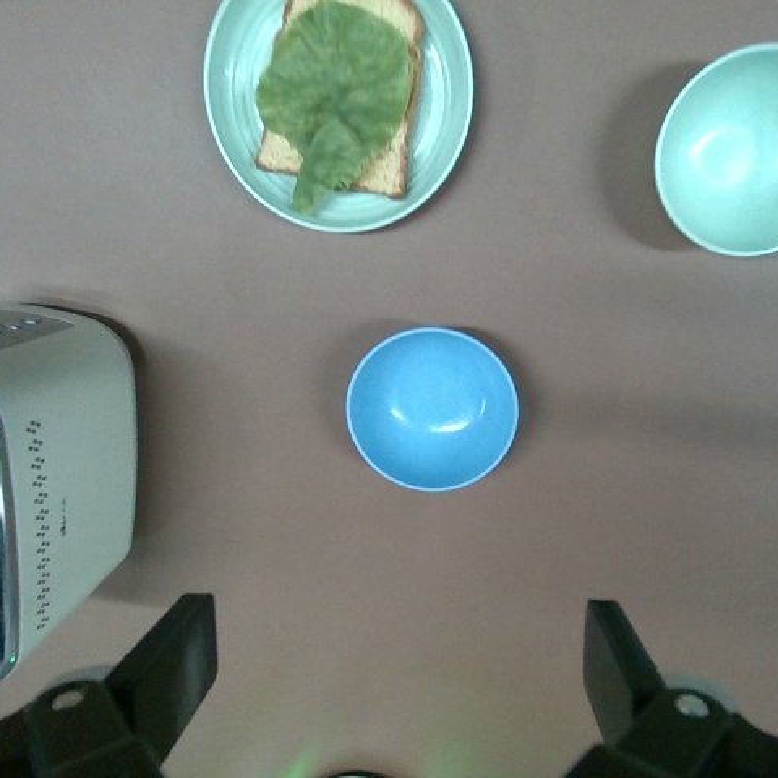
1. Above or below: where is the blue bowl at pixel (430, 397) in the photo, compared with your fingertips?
Above.
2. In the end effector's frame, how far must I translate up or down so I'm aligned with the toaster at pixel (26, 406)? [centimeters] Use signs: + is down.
-3.4
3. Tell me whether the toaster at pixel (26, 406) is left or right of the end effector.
left
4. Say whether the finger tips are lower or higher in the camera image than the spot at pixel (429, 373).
Lower.
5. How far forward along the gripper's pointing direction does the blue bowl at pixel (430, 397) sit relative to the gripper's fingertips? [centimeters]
37.8
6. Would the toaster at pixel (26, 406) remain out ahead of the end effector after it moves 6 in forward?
Yes.
